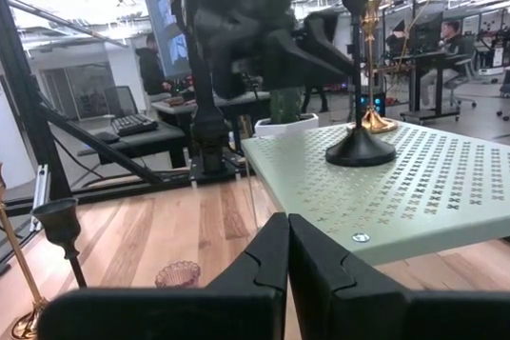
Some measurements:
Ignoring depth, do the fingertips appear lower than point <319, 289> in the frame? no
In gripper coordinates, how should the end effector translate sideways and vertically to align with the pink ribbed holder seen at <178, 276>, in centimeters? left by 8.0cm / down by 11.8cm
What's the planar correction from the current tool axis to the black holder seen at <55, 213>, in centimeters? left by 16.7cm / down by 5.5cm
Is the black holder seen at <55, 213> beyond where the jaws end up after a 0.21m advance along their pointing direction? no
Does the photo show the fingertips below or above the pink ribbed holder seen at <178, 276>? above
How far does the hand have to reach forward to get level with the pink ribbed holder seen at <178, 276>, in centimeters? around 12.0cm
